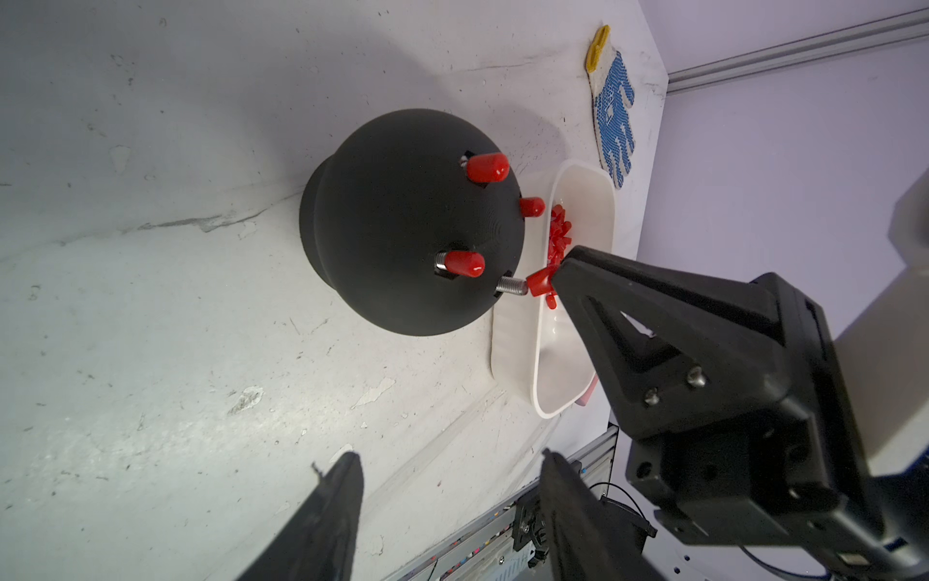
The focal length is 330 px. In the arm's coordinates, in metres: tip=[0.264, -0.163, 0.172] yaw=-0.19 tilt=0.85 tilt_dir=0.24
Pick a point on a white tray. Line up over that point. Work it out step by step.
White tray: pixel (607, 210)
Where the gripper would land: (277, 345)
Gap right in the picture ≈ 0.353 m
Gap up in the picture ≈ 0.089 m
Picture right, in the arm's axes = (cos(yaw), sin(yaw)) = (cos(-0.19), sin(-0.19)) = (0.982, -0.189)
Picture up, in the arm's axes = (-sin(yaw), cos(yaw)) = (0.189, 0.982)
Move = gap right × picture right + gap up × picture up = 0.353 × (0.982, -0.189) + 0.089 × (0.189, 0.982) = (0.363, 0.021) m
Target = tip + move = (0.264, -0.163) + (0.363, 0.021) = (0.627, -0.142) m
Length of the move = √(0.363² + 0.021²) = 0.364 m
Already lined up (within 0.02 m)? 0.364 ≥ 0.02, so no
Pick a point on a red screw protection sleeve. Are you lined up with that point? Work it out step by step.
Red screw protection sleeve: pixel (539, 285)
Where the gripper would land: (277, 345)
Gap right in the picture ≈ 0.079 m
Gap up in the picture ≈ 0.041 m
Picture right, in the arm's axes = (cos(yaw), sin(yaw)) = (cos(-0.19), sin(-0.19)) = (0.982, -0.189)
Picture up, in the arm's axes = (-sin(yaw), cos(yaw)) = (0.189, 0.982)
Move = gap right × picture right + gap up × picture up = 0.079 × (0.982, -0.189) + 0.041 × (0.189, 0.982) = (0.085, 0.025) m
Target = tip + move = (0.264, -0.163) + (0.085, 0.025) = (0.349, -0.138) m
Length of the move = √(0.085² + 0.025²) = 0.089 m
Lined up (within 0.02 m)? 0.089 ≥ 0.02, so no
